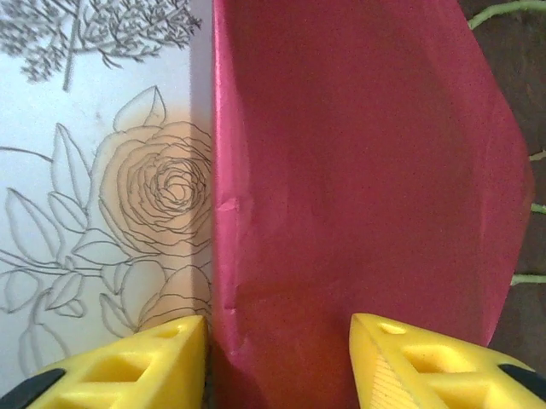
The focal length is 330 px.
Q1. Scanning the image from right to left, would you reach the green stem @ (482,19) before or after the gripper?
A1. Before.

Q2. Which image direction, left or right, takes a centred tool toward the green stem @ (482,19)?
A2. Right.

